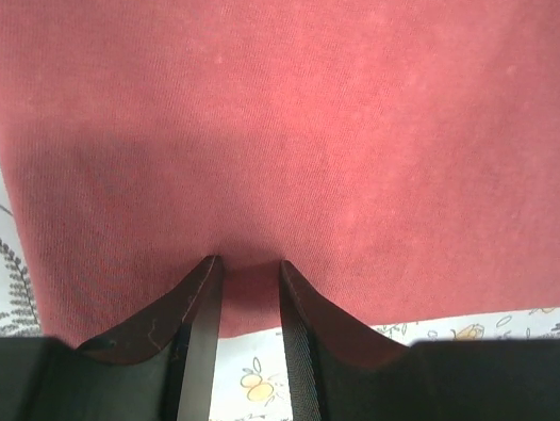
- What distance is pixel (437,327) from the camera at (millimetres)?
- Pixel (437,327) sits about 198 mm away.
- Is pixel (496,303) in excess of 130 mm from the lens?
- yep
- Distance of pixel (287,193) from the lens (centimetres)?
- 14.1 cm from the camera.
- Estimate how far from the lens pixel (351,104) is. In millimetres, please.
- About 138 mm from the camera.
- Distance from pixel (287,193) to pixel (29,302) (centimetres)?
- roughly 9.8 cm
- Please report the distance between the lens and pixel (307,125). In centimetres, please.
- That's 13.6 cm.
